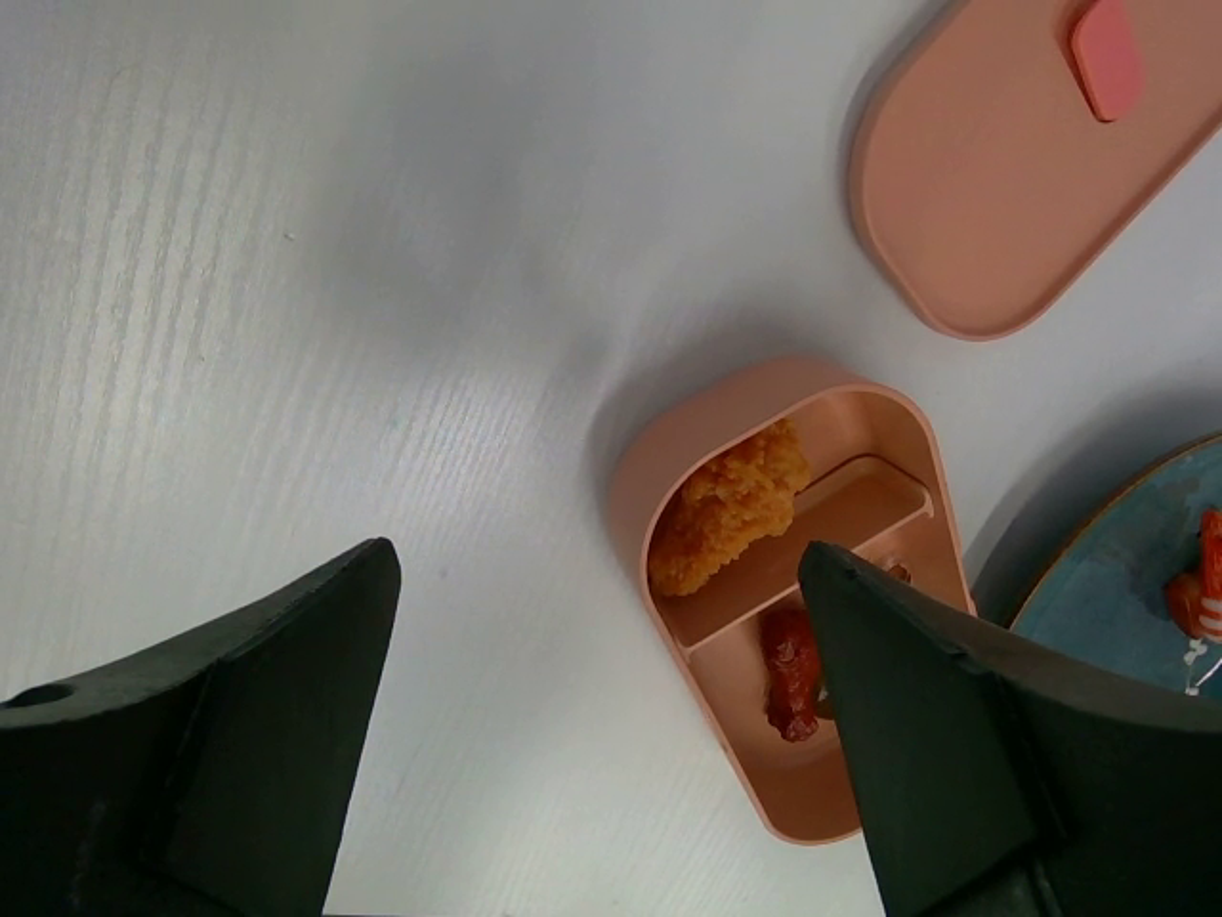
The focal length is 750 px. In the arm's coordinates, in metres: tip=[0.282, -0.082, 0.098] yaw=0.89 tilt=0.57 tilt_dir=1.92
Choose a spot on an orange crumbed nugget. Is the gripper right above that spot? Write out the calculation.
Orange crumbed nugget: pixel (736, 501)
Where the gripper would land: (517, 422)
Gap right in the picture ≈ 0.056 m
Gap up in the picture ≈ -0.017 m
Picture right, in the arm's axes = (cos(yaw), sin(yaw)) = (cos(0.89), sin(0.89)) = (0.629, 0.777)
Picture up, in the arm's axes = (-sin(yaw), cos(yaw)) = (-0.777, 0.629)
Move = gap right * picture right + gap up * picture up = 0.056 * (0.629, 0.777) + (-0.017) * (-0.777, 0.629) = (0.048, 0.033) m
Target = tip + move = (0.282, -0.082) + (0.048, 0.033) = (0.330, -0.049) m
Distance to move = sqrt(0.048^2 + 0.033^2) = 0.058 m
Lined up (within 0.02 m)? 0.058 >= 0.02, so no
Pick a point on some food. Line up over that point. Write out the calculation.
Food: pixel (787, 639)
Where the gripper would land: (517, 422)
Gap right in the picture ≈ 0.092 m
Gap up in the picture ≈ -0.085 m
Picture right, in the arm's axes = (cos(yaw), sin(yaw)) = (cos(0.89), sin(0.89)) = (0.629, 0.777)
Picture up, in the arm's axes = (-sin(yaw), cos(yaw)) = (-0.777, 0.629)
Move = gap right * picture right + gap up * picture up = 0.092 * (0.629, 0.777) + (-0.085) * (-0.777, 0.629) = (0.124, 0.018) m
Target = tip + move = (0.282, -0.082) + (0.124, 0.018) = (0.406, -0.064) m
Distance to move = sqrt(0.124^2 + 0.018^2) = 0.125 m
Lined up before moving (within 0.02 m)? 0.125 >= 0.02, so no
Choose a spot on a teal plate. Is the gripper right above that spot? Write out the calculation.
Teal plate: pixel (1096, 610)
Where the gripper would land: (517, 422)
Gap right in the picture ≈ 0.265 m
Gap up in the picture ≈ -0.114 m
Picture right, in the arm's axes = (cos(yaw), sin(yaw)) = (cos(0.89), sin(0.89)) = (0.629, 0.777)
Picture up, in the arm's axes = (-sin(yaw), cos(yaw)) = (-0.777, 0.629)
Move = gap right * picture right + gap up * picture up = 0.265 * (0.629, 0.777) + (-0.114) * (-0.777, 0.629) = (0.255, 0.134) m
Target = tip + move = (0.282, -0.082) + (0.255, 0.134) = (0.537, 0.052) m
Distance to move = sqrt(0.255^2 + 0.134^2) = 0.288 m
Lined up (within 0.02 m)? 0.288 >= 0.02, so no
